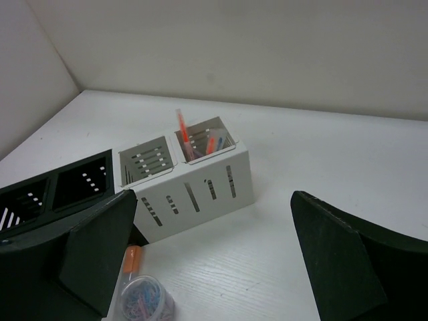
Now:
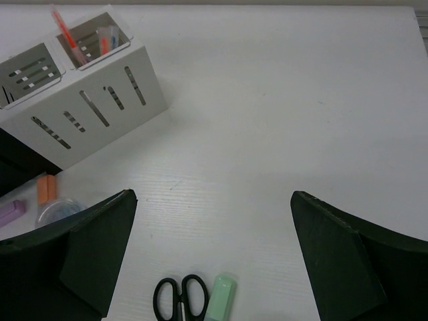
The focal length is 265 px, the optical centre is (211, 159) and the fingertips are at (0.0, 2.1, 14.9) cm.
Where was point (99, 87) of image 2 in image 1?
[201, 179]
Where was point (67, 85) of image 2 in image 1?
[177, 176]
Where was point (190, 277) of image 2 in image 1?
out of view
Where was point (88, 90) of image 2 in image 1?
[192, 181]
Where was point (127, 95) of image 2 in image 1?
[221, 188]
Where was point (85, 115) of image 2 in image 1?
[182, 200]
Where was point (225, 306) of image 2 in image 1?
out of view
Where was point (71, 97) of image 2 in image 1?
[176, 185]
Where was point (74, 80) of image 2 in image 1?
[183, 172]
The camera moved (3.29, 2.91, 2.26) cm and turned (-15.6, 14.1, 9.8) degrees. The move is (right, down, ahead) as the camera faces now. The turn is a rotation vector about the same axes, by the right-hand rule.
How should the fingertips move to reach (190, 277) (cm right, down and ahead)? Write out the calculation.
Same point in image 1: out of view, so can't triangulate
Estimated depth ≈ 30.8 cm
Right of the camera ≈ -2.4 cm
Down from the camera ≈ 13.9 cm
Offset = (right, down, depth) - fingertips = (-2.4, 13.9, 30.8) - (0.0, 2.1, 14.9) = (-2.4, 11.8, 15.9) cm
Between the fingers? no
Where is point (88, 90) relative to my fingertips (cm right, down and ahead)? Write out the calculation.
Same point in image 1: (192, 181)
Lens distortion: small
Without the rotation = (192, 181) rotated by (15.6, -14.1, -9.8) degrees = (121, 116)
Parallax in x = 121 - 88 = 33 px
Pixels from centre = 121 - 211 = -90 px
Depth = (focal length × move right - pixels from centre × move ahead) / parallax = (265 × 3.29 - (-90) × 2.26) / 33 = (871.85 - (-203.4)) / 33 = 1075.25 / 33 = 32.6 cm
Right of the camera ≈ -15.4 cm
Down from the camera ≈ -8.6 cm
Offset = (right, down, depth) - fingertips = (-15.4, -8.6, 32.6) - (0.0, 2.1, 14.9) = (-15.4, -10.7, 17.7) cm
Between the fingers? no
